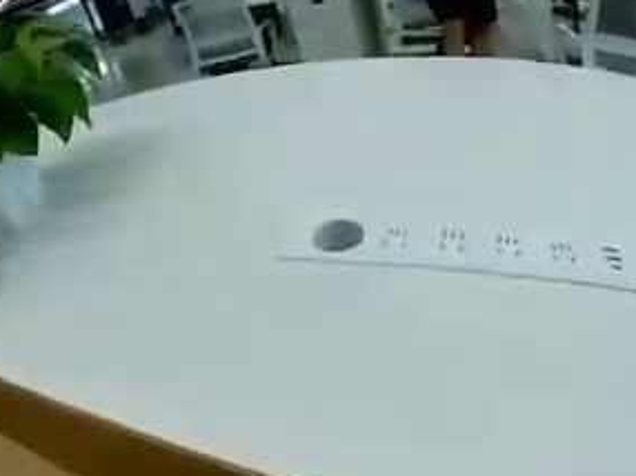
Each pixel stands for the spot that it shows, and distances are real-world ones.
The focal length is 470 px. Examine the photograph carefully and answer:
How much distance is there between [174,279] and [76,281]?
110 millimetres

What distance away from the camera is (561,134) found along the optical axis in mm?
490

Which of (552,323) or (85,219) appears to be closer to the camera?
(552,323)

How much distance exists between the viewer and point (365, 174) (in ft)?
1.50

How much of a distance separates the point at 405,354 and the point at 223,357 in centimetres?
11.4

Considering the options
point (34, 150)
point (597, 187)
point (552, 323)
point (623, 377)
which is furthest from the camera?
point (34, 150)

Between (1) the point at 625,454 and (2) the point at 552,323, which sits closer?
(1) the point at 625,454

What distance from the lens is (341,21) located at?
280.2 cm

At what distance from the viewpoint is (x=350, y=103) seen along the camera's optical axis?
644mm

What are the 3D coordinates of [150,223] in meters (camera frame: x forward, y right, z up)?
(0.454, -0.167, 0.018)

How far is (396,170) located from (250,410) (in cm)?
28.9

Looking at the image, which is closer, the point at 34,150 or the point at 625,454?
the point at 625,454

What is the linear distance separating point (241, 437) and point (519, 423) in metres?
0.15

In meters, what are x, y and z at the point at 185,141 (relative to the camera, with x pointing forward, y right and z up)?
(0.640, -0.180, 0.142)

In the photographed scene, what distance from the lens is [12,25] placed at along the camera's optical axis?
44.5cm

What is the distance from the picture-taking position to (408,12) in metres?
2.65

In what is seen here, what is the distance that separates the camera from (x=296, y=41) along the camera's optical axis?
293.0cm

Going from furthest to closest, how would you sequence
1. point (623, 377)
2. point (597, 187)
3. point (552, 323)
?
point (597, 187), point (552, 323), point (623, 377)

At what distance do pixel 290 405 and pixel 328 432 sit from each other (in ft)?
0.09

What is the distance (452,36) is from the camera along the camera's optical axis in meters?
2.47

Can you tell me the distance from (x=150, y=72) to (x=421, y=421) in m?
5.01

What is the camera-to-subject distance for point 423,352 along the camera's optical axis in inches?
10.42

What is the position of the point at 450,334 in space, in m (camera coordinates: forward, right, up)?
(0.273, 0.081, -0.055)
